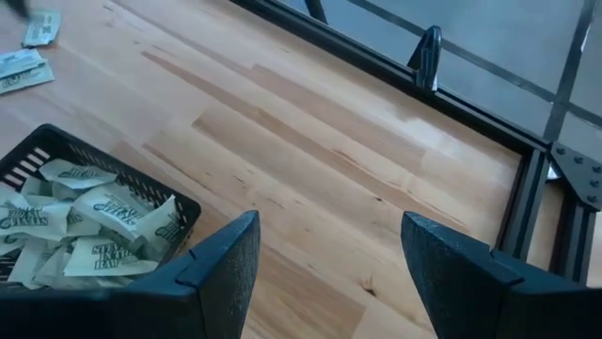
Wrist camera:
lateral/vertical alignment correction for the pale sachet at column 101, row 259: 161 mm to the left; 82 mm down.
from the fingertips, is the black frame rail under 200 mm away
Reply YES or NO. NO.
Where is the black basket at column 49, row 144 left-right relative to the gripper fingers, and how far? 228 mm to the left.
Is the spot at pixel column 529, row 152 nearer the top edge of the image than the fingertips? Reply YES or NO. YES.
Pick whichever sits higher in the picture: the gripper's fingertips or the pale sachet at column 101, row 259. The gripper's fingertips.
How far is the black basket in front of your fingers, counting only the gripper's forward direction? 149 mm.
